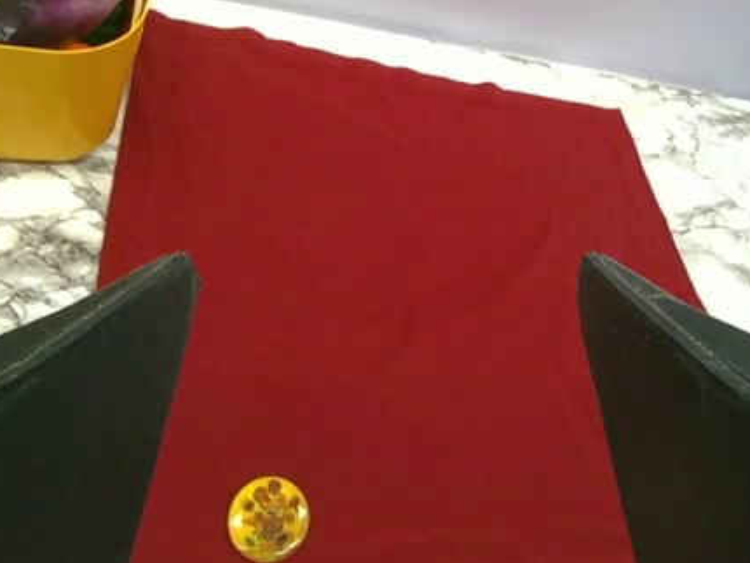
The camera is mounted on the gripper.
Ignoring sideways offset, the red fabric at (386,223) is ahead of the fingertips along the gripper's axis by 24.5 cm.
